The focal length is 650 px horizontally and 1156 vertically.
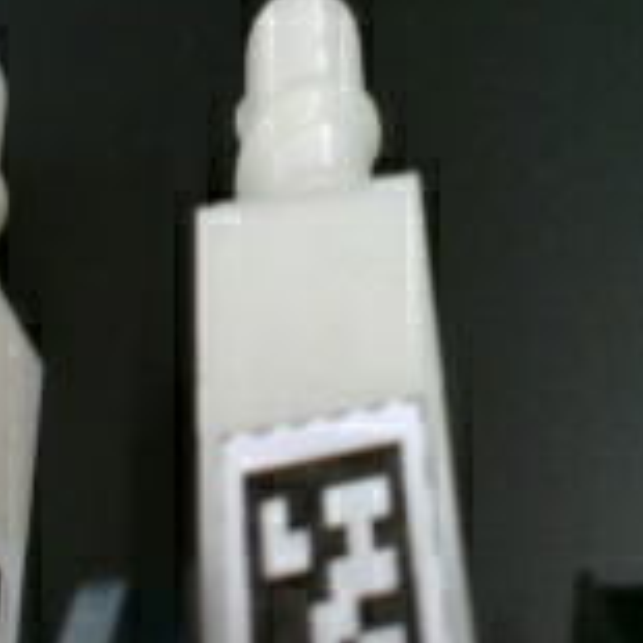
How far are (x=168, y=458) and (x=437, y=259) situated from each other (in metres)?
0.052

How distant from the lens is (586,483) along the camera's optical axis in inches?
4.26

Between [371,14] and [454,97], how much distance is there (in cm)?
2.0

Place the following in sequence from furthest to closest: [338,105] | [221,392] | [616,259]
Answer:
[616,259] > [338,105] > [221,392]

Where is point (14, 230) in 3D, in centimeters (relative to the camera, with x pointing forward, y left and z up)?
(12.4, 5.7, 1.0)

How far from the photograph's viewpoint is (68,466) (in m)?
0.112

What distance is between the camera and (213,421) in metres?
0.077

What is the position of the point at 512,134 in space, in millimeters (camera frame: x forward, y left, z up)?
(126, -37, 21)

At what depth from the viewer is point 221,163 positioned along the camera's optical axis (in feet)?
0.416

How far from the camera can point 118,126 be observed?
130 millimetres

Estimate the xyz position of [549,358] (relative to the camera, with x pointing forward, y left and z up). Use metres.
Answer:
(0.114, -0.040, -0.004)

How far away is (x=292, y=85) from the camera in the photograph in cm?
10.2

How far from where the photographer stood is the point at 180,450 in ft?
0.368

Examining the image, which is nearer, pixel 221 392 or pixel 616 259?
pixel 221 392

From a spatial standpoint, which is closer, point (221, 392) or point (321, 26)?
point (221, 392)

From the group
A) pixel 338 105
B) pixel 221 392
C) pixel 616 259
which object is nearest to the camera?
pixel 221 392

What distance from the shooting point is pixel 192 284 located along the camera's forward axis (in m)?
0.120

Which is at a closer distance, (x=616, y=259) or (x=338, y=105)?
(x=338, y=105)

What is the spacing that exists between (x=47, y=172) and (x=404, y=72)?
2.77 inches

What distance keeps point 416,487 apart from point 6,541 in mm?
63

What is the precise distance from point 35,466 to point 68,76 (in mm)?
46

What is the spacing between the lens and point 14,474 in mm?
105

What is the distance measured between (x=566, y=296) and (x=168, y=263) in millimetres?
73
